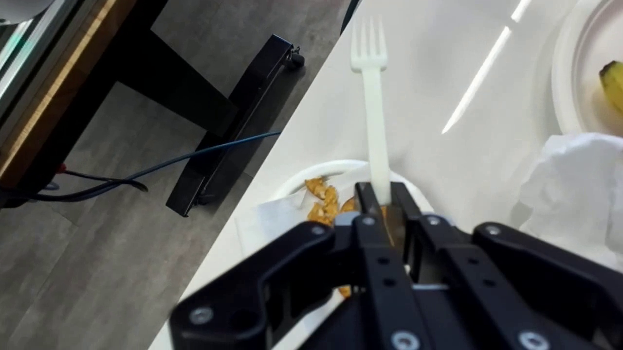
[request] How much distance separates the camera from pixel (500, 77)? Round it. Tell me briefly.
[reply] Maybe 30 cm.
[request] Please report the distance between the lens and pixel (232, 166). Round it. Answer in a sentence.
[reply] The camera is 121 cm from pixel (232, 166).
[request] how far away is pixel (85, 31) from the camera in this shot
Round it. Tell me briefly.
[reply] Around 47 cm.
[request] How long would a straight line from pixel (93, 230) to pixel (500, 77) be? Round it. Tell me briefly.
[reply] Roughly 134 cm in a straight line.
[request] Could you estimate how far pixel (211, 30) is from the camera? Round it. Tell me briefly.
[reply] Maybe 127 cm.
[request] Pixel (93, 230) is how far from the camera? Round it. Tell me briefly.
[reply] Depth: 124 cm.
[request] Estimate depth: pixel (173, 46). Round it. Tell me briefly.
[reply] 127 cm.
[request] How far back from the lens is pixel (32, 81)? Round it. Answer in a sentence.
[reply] It's 45 cm away.
